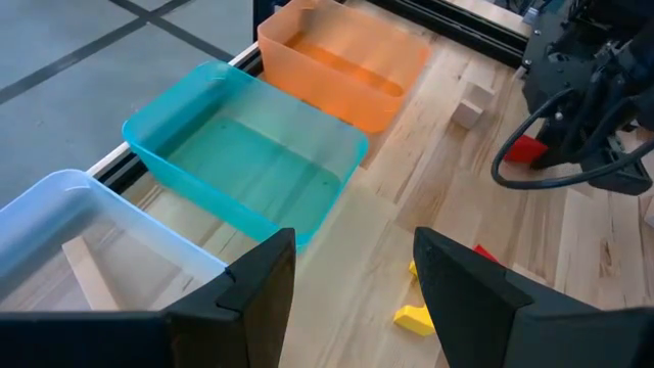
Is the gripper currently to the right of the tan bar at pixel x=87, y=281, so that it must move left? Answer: yep
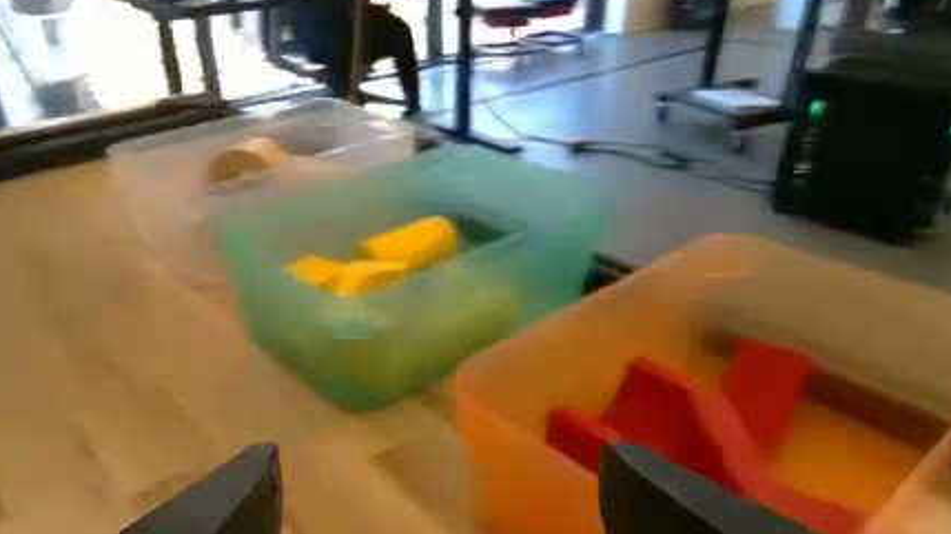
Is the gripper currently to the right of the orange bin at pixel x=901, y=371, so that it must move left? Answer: nope
